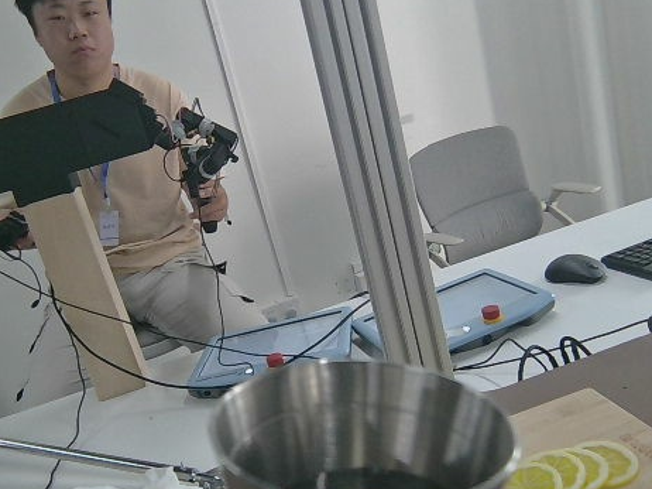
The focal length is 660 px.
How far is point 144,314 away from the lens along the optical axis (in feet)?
5.343

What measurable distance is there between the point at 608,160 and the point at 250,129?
1.363 meters

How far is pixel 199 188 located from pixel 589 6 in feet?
5.837

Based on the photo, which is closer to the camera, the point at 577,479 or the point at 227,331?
the point at 577,479

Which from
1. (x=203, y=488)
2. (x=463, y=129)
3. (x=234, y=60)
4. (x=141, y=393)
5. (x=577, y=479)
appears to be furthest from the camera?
(x=463, y=129)

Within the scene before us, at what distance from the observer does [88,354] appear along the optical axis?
1.200 metres

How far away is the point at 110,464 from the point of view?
926 mm

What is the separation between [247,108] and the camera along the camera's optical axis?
2539 mm

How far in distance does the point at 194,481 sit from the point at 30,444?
31.2 cm

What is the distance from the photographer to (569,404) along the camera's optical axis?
0.640 metres

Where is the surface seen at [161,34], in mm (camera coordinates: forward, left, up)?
(2400, 598, 760)

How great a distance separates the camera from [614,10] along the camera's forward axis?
2.427m

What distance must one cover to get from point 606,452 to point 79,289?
94.1 cm

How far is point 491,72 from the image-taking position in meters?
2.779

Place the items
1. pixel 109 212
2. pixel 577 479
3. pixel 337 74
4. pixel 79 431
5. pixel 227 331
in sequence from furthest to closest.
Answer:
pixel 109 212 > pixel 227 331 > pixel 79 431 > pixel 337 74 > pixel 577 479

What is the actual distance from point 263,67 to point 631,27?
131.7cm

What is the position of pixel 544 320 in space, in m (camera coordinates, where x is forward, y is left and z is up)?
(1.096, -0.358, -0.125)

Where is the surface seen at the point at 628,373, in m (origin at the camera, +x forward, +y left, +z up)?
(0.695, -0.315, -0.135)

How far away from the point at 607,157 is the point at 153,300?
181.8cm

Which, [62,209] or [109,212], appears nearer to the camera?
[62,209]

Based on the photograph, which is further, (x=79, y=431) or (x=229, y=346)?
(x=229, y=346)

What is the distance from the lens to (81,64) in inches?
65.76

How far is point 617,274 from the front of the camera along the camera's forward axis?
119.9 centimetres
